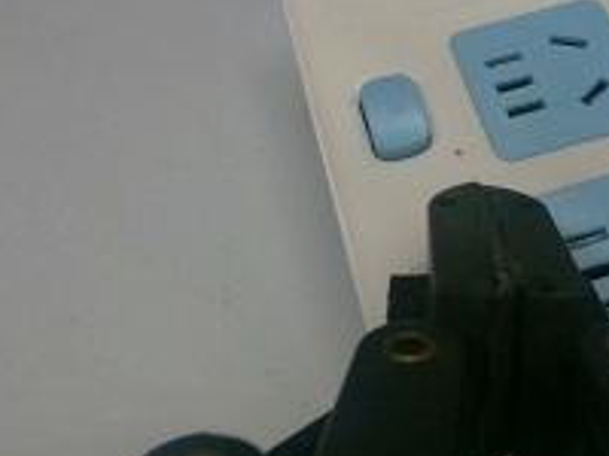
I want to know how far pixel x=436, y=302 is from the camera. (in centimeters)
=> Its depth is about 7.3 centimeters.
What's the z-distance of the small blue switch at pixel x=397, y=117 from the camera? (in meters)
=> About 0.125 meters from the camera.
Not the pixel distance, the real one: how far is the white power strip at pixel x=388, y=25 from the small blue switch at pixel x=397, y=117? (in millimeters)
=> Around 26 millimeters.
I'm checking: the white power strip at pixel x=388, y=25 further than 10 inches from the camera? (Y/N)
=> N.
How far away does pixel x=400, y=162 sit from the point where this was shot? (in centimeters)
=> 12.3 centimeters.
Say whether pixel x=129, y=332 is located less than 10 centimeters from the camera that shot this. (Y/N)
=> N.
